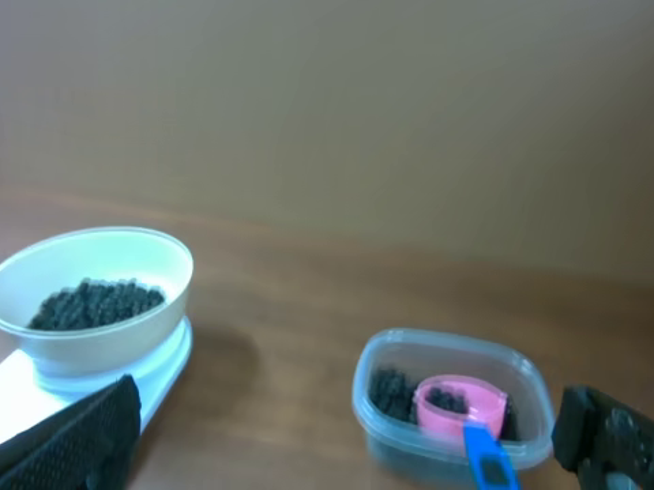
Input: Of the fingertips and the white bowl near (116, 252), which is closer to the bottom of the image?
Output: The fingertips are nearer the bottom of the image than the white bowl near (116, 252).
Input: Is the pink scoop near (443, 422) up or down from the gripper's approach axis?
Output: It's down.
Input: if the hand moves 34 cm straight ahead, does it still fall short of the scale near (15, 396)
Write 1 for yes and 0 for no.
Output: 0
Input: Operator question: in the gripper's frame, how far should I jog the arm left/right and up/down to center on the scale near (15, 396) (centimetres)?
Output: The gripper should go 28.9 cm to the left and 20.1 cm down.
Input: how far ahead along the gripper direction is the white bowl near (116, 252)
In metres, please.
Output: 0.346 m more.
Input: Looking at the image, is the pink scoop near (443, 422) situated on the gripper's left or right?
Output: For the pink scoop near (443, 422), it's right.
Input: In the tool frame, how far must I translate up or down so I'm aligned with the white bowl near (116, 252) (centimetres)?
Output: You'd move 13.0 cm down.
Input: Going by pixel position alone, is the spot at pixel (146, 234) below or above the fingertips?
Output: In the photo, the spot at pixel (146, 234) is above the fingertips.
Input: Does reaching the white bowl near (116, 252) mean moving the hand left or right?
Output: From what I can see, left.
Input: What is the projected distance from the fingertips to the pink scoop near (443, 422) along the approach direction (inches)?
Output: Still 7.3 in.
